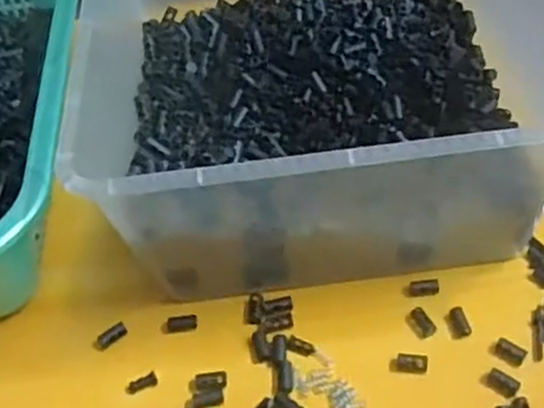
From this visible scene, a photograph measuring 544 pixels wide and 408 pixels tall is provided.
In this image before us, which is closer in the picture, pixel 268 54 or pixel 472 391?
pixel 472 391

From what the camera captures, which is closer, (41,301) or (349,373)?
(349,373)

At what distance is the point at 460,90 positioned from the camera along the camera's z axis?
1.710 ft

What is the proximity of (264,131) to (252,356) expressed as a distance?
0.165 meters

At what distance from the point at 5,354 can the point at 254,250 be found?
16.7 centimetres

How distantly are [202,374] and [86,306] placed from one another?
9.8cm

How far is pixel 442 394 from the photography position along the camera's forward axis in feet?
1.439

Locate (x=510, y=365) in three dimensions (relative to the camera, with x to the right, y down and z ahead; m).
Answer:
(0.142, 0.096, 0.444)

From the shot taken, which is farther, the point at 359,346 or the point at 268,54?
the point at 268,54

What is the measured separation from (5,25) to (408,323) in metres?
0.457

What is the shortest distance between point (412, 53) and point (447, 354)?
22.3cm

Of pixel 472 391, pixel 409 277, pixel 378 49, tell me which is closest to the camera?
pixel 472 391

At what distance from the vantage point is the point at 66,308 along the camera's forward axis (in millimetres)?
505

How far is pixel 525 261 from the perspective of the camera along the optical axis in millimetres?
490

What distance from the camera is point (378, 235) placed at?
1.630 ft

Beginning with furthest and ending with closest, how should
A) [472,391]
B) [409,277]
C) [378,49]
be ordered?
[378,49] → [409,277] → [472,391]

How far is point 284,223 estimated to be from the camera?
50.3 cm

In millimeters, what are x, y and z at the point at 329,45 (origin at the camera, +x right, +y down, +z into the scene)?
(44, -121, 565)

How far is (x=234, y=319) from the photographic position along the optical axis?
48.2 cm

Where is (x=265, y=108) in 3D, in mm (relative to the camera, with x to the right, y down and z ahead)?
(-5, -70, 549)

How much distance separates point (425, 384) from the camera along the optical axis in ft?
1.455

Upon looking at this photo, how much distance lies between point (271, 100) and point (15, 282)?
0.703 feet

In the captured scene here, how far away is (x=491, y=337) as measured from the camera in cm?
45.5
